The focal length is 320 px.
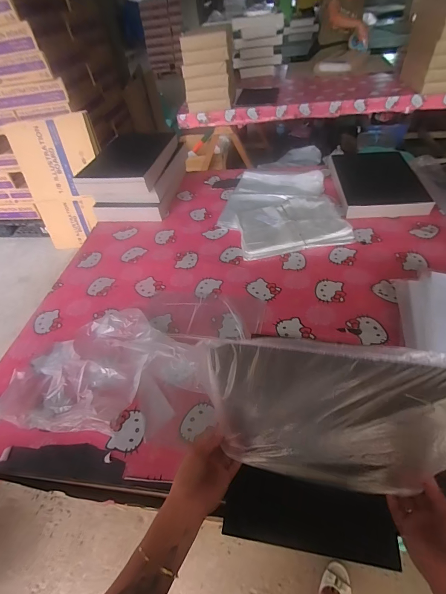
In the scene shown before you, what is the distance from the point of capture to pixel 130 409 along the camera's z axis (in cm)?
65.3

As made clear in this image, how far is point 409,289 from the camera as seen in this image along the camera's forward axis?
0.722m

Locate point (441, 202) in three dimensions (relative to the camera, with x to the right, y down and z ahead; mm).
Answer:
(725, -315, 1053)

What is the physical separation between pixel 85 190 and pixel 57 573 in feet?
4.867

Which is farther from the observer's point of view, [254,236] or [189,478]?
[254,236]

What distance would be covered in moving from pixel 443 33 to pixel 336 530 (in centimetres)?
247.3

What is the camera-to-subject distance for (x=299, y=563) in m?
1.166

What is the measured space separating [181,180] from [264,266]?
27.32 inches

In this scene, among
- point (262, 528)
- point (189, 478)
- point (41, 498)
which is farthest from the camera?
point (41, 498)

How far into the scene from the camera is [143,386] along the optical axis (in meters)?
0.678

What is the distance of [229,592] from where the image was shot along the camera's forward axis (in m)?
1.132

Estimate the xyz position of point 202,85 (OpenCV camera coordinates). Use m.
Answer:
(-0.137, -1.400, 2.094)

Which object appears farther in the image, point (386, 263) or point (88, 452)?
point (386, 263)

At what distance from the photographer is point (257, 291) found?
0.864m

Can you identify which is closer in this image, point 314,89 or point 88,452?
point 88,452

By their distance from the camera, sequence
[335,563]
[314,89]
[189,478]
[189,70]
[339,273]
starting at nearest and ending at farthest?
[189,478]
[339,273]
[335,563]
[189,70]
[314,89]

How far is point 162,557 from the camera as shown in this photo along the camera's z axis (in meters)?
0.388

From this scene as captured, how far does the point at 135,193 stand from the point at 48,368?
0.707 m

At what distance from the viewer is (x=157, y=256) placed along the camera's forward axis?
1042 mm

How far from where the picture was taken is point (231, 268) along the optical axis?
3.095 ft

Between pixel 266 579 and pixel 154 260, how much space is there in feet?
3.961

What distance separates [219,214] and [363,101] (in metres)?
1.537

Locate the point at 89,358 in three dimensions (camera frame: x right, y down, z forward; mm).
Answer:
(-300, 138, 715)
